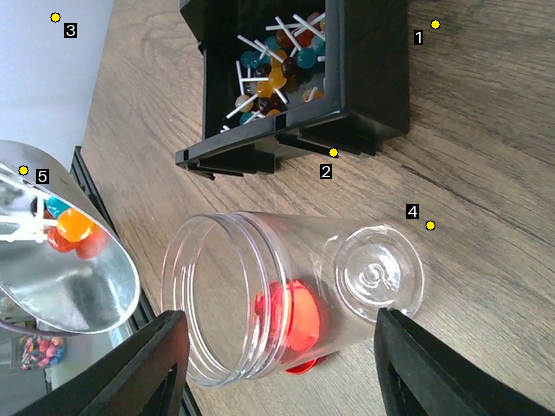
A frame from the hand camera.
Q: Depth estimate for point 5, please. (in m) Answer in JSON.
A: {"estimate_m": 0.128}
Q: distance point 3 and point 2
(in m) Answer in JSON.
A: {"estimate_m": 0.712}
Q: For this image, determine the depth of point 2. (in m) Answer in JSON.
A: {"estimate_m": 0.201}
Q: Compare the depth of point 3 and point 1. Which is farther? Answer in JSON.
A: {"estimate": "point 3"}
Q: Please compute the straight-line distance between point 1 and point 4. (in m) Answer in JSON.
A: {"estimate_m": 0.112}
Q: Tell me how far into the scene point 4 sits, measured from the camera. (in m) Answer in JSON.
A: {"estimate_m": 0.181}
